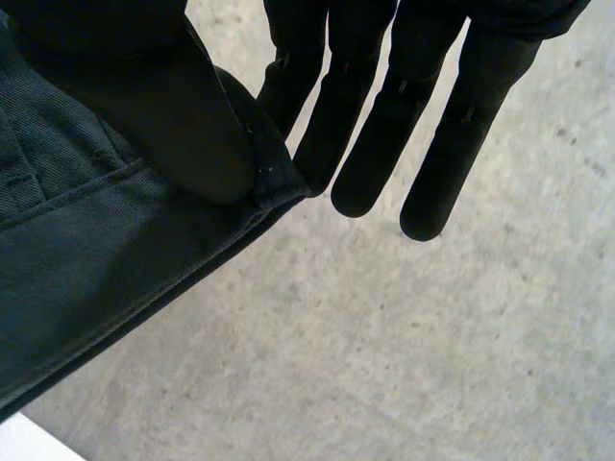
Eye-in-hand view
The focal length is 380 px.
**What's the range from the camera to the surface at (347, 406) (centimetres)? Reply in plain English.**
58.3 cm.

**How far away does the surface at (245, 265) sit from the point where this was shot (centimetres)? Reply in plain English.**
It's about 59.9 cm away.

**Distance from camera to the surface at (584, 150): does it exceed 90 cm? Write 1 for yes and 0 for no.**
0

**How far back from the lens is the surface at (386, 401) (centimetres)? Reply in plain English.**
Somewhere near 57.5 cm.

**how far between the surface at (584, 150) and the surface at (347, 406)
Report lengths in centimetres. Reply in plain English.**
That's roughly 48.6 cm.

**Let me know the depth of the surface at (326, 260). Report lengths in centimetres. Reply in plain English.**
57.0 cm from the camera.

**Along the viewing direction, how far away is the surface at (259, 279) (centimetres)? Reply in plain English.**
59.5 cm from the camera.

